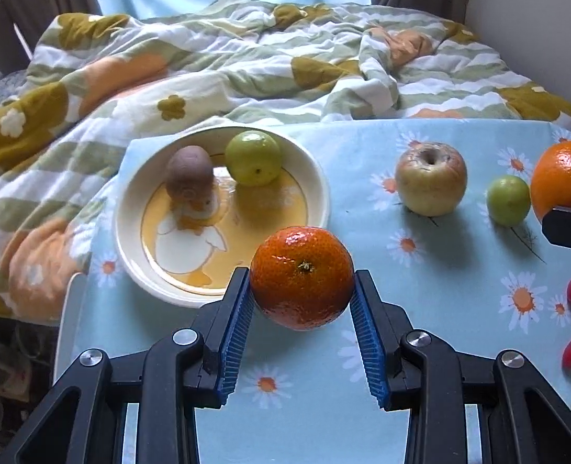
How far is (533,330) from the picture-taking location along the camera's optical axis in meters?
0.240

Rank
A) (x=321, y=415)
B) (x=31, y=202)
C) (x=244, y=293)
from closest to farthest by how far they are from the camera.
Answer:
(x=244, y=293) < (x=321, y=415) < (x=31, y=202)

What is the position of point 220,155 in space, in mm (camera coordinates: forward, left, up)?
(361, 76, 87)

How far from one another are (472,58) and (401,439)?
113.8 centimetres

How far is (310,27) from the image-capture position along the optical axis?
986 mm

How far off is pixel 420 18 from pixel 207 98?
1001mm

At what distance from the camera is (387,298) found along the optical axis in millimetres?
274

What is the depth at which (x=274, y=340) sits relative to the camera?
261mm

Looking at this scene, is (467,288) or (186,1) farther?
(186,1)

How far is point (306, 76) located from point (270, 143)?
53.9 centimetres

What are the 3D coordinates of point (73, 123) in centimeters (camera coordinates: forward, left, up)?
(68.7, 57.2, 26.8)

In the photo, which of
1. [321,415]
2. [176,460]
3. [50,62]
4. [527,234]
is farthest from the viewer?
[50,62]

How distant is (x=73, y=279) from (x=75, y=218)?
440 mm

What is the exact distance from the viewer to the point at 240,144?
0.303 m

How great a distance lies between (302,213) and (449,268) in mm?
157

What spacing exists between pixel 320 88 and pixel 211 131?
0.492 meters

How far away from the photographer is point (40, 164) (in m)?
0.599

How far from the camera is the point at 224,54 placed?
835 millimetres

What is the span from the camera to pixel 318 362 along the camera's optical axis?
24.9 cm

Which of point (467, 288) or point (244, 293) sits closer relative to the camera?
point (244, 293)

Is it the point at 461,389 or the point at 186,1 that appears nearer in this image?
the point at 461,389

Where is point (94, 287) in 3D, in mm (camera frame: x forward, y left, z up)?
(282, 192, -61)

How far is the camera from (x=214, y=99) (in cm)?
72.3
